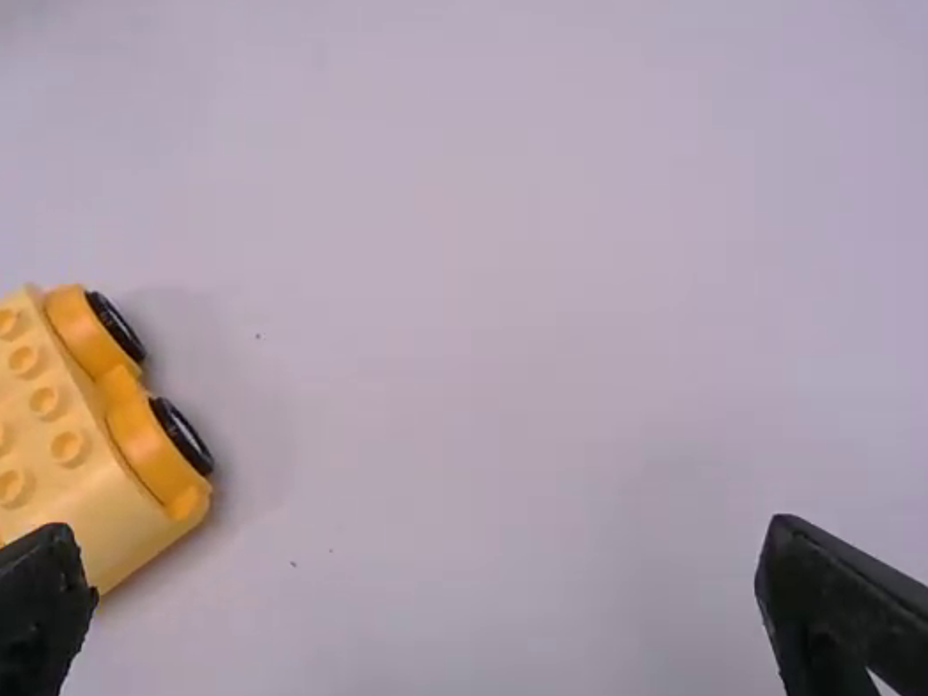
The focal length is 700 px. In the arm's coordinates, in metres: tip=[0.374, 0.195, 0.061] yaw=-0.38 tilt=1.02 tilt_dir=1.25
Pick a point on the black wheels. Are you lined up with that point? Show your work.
Black wheels: at (181, 433)
Spot straight below the gripper: (464, 645)
Offset right in the picture ≈ -0.074 m
Offset up in the picture ≈ 0.052 m
Picture right, in the arm's axes = (cos(yaw), sin(yaw)) = (cos(-0.38), sin(-0.38)) = (0.929, -0.371)
Picture up, in the arm's axes = (-sin(yaw), cos(yaw)) = (0.371, 0.929)
Move = offset right × picture right + offset up × picture up = -0.074 × (0.929, -0.371) + 0.052 × (0.371, 0.929) = (-0.049, 0.076) m
Target = tip + move = (0.374, 0.195) + (-0.049, 0.076) = (0.325, 0.271) m
Distance to move = √((-0.049)² + 0.076²) = 0.090 m
Lined up (within 0.02 m)? 0.090 ≥ 0.02, so no
